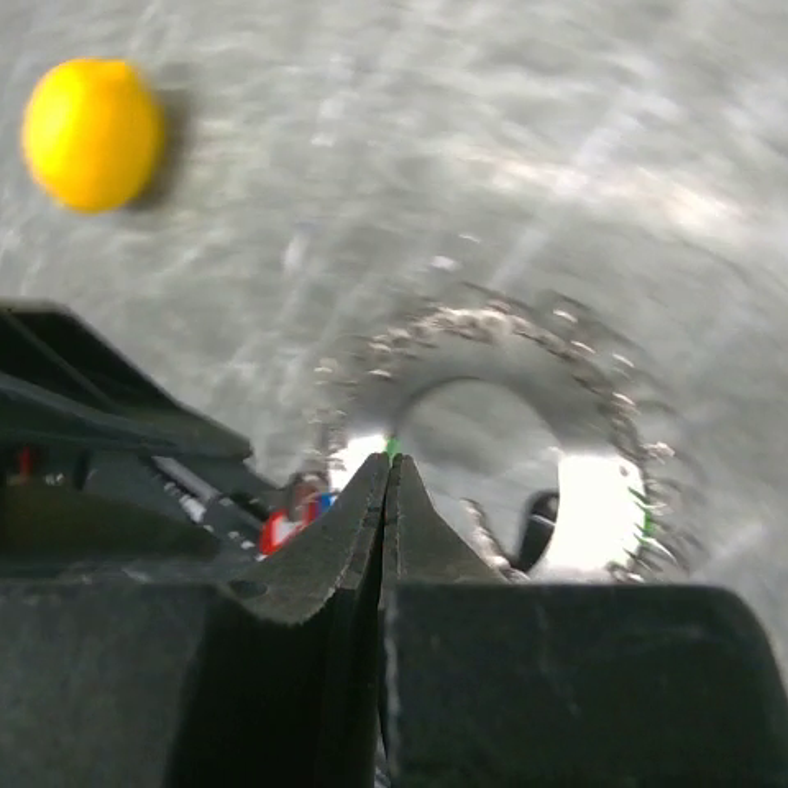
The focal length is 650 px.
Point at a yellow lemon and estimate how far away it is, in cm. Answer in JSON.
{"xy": [92, 130], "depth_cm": 33.1}
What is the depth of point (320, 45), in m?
0.302
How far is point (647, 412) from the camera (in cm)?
22.4
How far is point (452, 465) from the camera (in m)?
0.270
